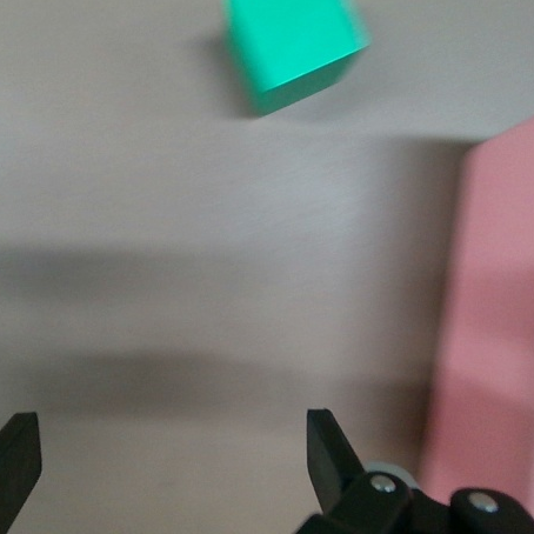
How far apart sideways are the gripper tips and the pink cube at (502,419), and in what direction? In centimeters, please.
Probably 13.9cm to the right.
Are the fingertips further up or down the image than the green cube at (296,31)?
In the image, the fingertips appear further down.
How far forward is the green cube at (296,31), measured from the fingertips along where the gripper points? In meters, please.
Still 0.061m.
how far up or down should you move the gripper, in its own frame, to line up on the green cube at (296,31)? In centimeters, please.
Shift 15.5cm up.
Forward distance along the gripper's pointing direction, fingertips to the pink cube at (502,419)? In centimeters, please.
I'd say 2.6cm.
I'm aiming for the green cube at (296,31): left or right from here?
The green cube at (296,31)? right.
